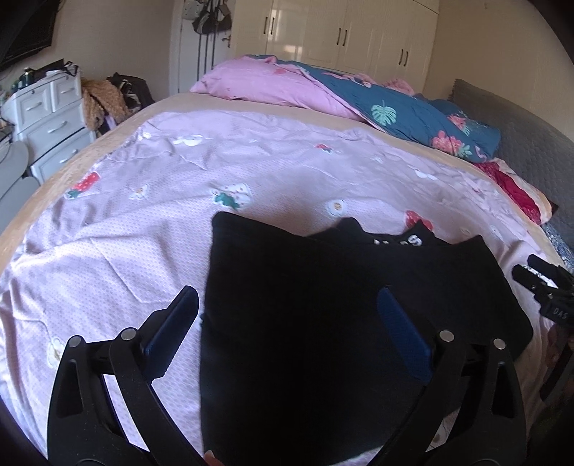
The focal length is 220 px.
Let me know the depth of the spot at 249,48.
Answer: 1.796 m
The spot at 136,306 — depth?
Answer: 0.159 m
Please report the distance between the lens and the black garment at 323,304.
Answer: 0.185 m
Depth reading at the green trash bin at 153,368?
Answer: There isn't a green trash bin in this view.
At what distance from the camera does the lilac strawberry-print bedspread at 251,168 appear?
Answer: 0.360 m
